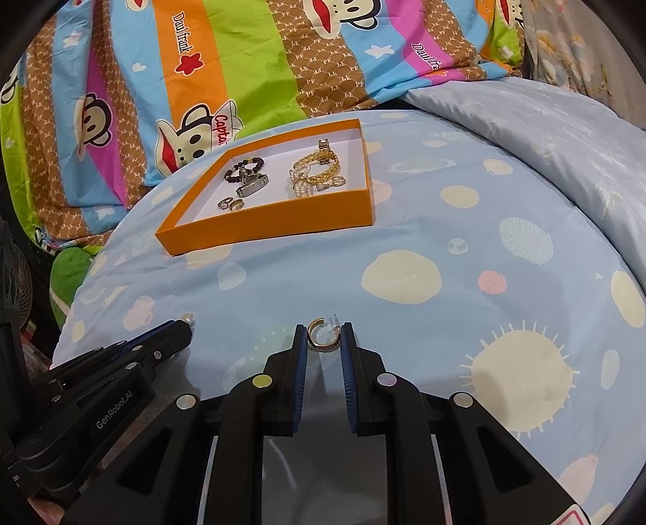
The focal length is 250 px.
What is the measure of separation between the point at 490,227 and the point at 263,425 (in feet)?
0.615

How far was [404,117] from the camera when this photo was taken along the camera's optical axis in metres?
0.364

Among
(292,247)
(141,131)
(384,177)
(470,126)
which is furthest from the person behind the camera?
(141,131)

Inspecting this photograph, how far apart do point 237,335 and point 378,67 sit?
56.0 centimetres

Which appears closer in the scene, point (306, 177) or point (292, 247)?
point (292, 247)

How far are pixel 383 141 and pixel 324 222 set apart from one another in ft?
0.631

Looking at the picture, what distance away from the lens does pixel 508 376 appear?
0.093 metres

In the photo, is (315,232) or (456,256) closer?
(456,256)

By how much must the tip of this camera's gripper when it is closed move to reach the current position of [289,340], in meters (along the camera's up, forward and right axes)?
(-0.002, 0.009, -0.021)

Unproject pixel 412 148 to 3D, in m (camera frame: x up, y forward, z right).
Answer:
(0.149, 0.264, 0.106)

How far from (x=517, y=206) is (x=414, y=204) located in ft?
0.314

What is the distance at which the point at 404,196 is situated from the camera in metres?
0.202

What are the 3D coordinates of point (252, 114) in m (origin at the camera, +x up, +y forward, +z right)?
(0.335, 0.442, -0.153)

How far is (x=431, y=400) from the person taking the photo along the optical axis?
0.218 feet

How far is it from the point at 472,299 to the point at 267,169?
29.2cm

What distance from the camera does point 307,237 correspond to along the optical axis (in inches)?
7.49

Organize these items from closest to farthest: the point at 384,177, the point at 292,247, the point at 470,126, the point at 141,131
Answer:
the point at 292,247 → the point at 384,177 → the point at 470,126 → the point at 141,131

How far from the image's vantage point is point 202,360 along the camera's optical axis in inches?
5.57

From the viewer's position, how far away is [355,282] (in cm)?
15.4

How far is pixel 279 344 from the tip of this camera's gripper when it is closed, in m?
0.029

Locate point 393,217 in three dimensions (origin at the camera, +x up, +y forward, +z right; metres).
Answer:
(0.043, 0.186, 0.053)

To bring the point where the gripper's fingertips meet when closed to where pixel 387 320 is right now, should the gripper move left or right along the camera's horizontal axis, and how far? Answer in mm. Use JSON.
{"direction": "right", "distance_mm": 33}

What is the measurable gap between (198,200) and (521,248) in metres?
0.336

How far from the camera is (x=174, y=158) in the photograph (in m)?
0.437

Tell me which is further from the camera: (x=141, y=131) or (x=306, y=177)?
(x=141, y=131)

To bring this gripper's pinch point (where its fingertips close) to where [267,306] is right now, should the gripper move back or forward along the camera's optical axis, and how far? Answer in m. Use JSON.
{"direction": "forward", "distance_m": 0.029}

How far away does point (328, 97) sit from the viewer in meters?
0.424
